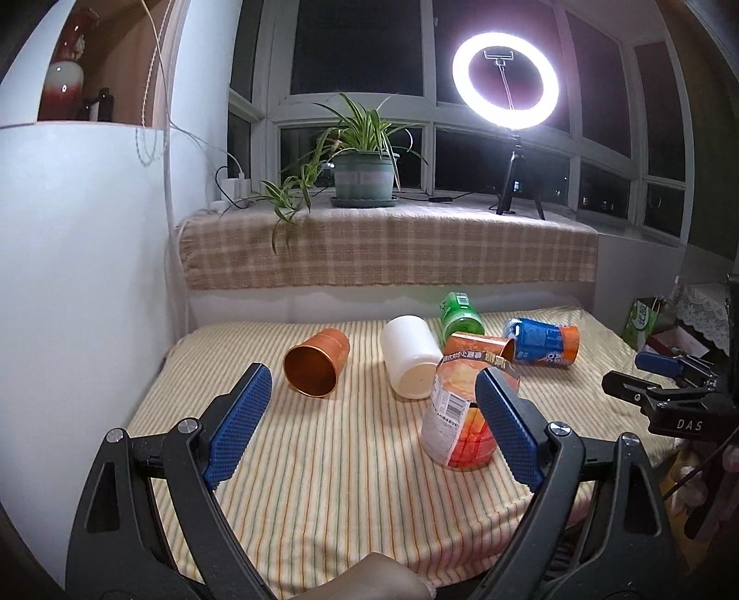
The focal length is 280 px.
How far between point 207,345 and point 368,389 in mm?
287

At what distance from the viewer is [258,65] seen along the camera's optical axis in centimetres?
83.0

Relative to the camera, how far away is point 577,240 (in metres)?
0.51

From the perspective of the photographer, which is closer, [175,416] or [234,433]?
[234,433]

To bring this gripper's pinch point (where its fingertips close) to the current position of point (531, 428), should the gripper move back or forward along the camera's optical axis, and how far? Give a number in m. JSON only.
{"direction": "back", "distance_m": 0.063}

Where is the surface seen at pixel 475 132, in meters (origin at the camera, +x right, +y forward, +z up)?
(0.475, 1.082, 0.725)

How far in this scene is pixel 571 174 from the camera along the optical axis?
117.9 cm

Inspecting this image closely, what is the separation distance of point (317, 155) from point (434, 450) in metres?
0.45

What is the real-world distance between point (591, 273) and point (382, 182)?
0.53 metres

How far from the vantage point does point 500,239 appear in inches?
19.59

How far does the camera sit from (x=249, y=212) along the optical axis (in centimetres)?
50.7

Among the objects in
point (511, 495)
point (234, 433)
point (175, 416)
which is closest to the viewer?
point (234, 433)

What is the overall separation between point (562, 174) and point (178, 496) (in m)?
1.74

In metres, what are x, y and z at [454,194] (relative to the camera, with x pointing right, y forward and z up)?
(0.375, 1.180, 0.437)

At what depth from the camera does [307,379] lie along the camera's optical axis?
0.35 m

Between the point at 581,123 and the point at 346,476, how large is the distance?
1828 mm

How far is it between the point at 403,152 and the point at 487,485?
1.22 meters

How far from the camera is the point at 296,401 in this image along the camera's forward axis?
31.8 cm

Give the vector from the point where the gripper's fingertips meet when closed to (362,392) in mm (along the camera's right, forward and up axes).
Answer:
(-10, 210, -90)

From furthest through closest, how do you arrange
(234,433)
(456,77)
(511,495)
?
(456,77) → (511,495) → (234,433)

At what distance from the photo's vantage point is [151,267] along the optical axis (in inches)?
15.16

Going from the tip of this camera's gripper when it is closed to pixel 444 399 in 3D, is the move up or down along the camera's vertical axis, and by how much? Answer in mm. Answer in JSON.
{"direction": "down", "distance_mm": 53}

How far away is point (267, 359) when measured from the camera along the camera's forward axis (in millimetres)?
398

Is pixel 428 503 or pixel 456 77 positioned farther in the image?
pixel 456 77

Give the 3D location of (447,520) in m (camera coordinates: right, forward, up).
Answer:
(0.065, 0.176, -0.192)

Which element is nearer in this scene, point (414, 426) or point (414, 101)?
point (414, 426)

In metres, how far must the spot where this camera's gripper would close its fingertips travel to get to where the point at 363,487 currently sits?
0.16
